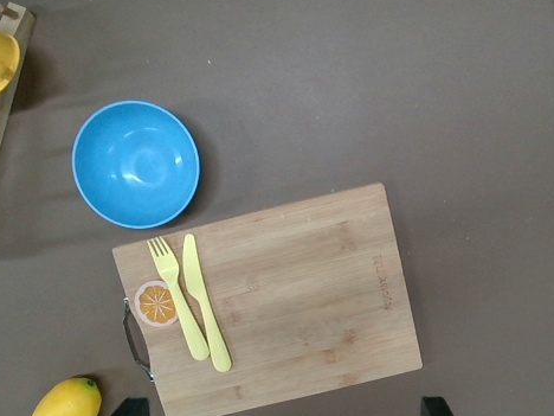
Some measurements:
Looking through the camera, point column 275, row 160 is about 21.3 inches away.
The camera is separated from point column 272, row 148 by 21.3 inches.
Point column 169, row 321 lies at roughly 21.7 inches from the camera.
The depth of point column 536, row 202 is 20.8 inches.
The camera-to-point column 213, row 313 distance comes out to 21.7 inches.
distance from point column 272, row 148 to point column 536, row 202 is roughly 12.7 inches
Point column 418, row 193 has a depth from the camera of 21.1 inches.
